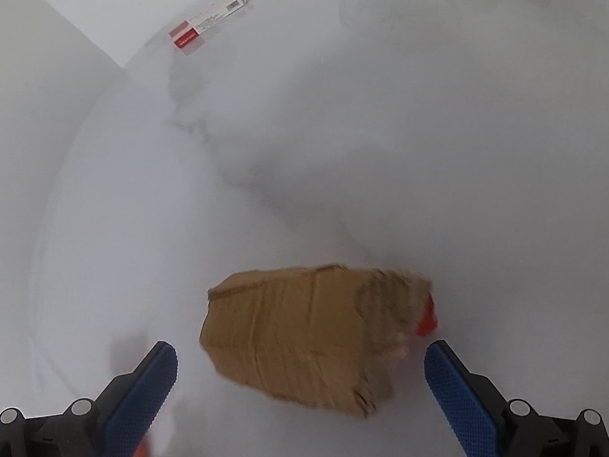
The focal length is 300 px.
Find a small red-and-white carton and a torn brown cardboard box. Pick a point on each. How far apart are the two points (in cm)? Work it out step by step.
Small red-and-white carton: at (207, 23), depth ~ 35.5 cm
Torn brown cardboard box: at (310, 333), depth ~ 10.7 cm
Gap in the image plane ~ 43.1 cm
Depth gap = 35.5 - 10.7 = 24.8 cm
Total distance = sqrt(gap in the image plane**2 + depth gap**2) = sqrt(43.1**2 + 24.8**2) = 49.7 cm
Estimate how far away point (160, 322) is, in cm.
21.0
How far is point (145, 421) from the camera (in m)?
0.077
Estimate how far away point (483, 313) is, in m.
0.132
